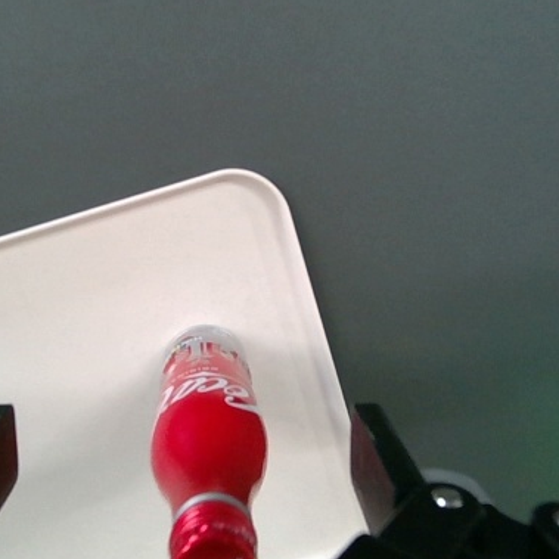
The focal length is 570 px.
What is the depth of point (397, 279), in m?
0.36
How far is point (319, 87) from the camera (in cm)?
33.9
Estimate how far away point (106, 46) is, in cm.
32.8
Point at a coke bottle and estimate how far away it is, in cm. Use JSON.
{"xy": [210, 422], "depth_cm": 20.6}
